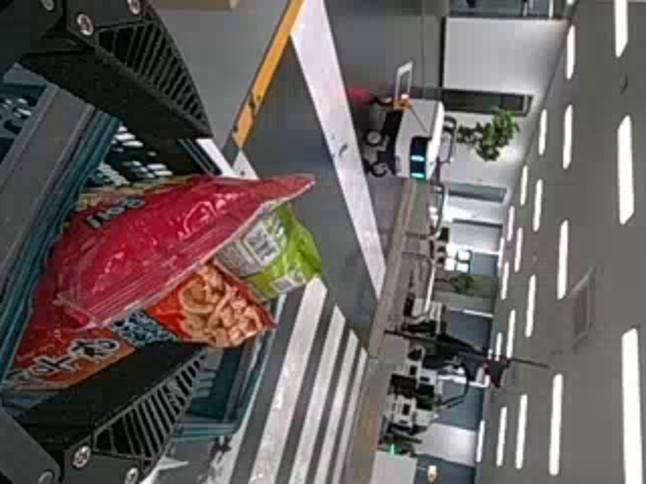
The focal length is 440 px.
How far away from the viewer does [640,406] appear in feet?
10.853

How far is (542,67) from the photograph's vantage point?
929.9 centimetres

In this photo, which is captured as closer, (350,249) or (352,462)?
(350,249)

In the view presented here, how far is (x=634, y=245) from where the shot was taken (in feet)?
12.842

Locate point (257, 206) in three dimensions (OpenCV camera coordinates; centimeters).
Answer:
(-3.8, -2.1, 26.4)

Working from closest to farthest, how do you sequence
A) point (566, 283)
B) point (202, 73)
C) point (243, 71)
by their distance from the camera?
point (202, 73), point (243, 71), point (566, 283)

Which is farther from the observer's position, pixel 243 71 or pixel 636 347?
pixel 636 347

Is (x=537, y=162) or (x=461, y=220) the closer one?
(x=537, y=162)

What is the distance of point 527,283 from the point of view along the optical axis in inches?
358.13

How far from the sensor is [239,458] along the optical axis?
8.730ft

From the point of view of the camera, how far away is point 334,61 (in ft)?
10.699

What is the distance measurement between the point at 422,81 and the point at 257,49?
6262mm

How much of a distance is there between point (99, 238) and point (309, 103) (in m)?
2.870

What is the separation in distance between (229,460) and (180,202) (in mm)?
2675

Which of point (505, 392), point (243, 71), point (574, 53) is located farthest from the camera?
point (505, 392)

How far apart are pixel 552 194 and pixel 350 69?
6.016m

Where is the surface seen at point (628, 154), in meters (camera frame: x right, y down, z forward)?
(3.305, -0.952, 4.425)

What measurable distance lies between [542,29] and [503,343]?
7.481 m

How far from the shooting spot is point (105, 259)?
8.12 inches

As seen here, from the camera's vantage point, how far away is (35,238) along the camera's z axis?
21.6 centimetres

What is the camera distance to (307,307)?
3497 millimetres

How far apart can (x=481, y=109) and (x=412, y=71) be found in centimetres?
483.4

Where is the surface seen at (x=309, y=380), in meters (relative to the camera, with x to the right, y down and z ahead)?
(-0.106, 1.201, 3.825)
